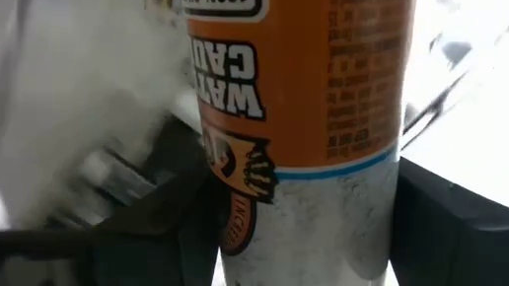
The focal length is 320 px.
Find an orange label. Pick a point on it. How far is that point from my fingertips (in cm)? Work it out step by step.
Where the fingertips would meet: pixel (302, 160), depth ≈ 10.9 cm
Orange label: pixel (297, 48), depth ≈ 5.6 cm
Ahead = object depth - fingertip depth = 5.6 - 10.9 = -5.3 cm
Right of the fingertips ≈ -0.6 cm
Down from the fingertips ≈ -2.8 cm
Straight-line distance = √(ahead² + right² + down²) = √((-5.3)² + (-0.6)² + (-2.8)²) = 6.0 cm
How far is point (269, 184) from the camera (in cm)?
6.6
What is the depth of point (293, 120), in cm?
6.0
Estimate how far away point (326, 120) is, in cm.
6.0
